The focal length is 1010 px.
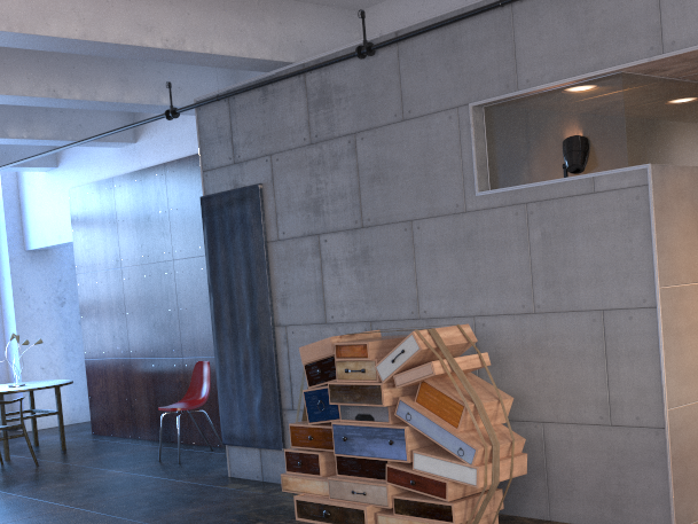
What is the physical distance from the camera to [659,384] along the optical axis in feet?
19.1

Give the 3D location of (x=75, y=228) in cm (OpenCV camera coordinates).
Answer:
(-348, -42, 1292)

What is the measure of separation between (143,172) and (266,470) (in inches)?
176

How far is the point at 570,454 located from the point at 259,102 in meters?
3.89

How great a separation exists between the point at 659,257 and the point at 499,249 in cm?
112

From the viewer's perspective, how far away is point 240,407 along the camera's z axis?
8.74 metres

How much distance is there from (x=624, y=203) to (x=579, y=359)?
983 mm

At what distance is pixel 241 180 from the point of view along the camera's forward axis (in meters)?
8.63

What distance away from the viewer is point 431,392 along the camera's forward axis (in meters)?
6.19

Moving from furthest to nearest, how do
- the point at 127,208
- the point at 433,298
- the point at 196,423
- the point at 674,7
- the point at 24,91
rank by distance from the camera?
the point at 127,208 > the point at 196,423 > the point at 24,91 > the point at 433,298 > the point at 674,7

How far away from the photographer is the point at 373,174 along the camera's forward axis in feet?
24.5

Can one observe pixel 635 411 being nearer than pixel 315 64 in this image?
Yes

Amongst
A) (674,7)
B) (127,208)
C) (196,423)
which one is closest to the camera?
(674,7)

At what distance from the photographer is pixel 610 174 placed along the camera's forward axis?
6.01 metres

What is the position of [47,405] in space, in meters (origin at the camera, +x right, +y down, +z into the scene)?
(-4.24, 2.01, 14.11)

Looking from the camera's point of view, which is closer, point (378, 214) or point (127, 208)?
point (378, 214)

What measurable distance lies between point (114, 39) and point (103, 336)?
5949 mm

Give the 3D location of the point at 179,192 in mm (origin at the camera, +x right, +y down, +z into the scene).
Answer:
(-1852, -756, 11134)

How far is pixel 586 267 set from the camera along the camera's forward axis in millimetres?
6149

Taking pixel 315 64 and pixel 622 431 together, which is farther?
pixel 315 64

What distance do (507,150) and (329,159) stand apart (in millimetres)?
1616

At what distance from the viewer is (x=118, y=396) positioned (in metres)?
12.4

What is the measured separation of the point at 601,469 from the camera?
6116 mm
